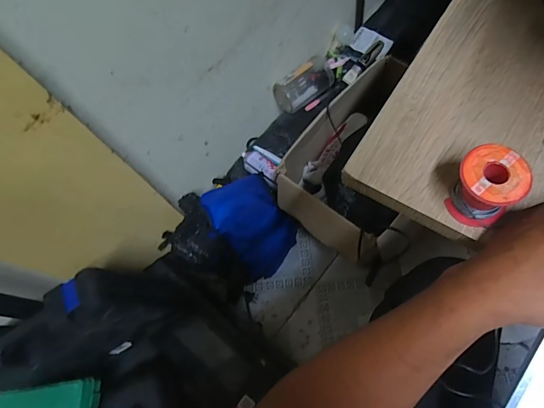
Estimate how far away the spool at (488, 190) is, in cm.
30.7
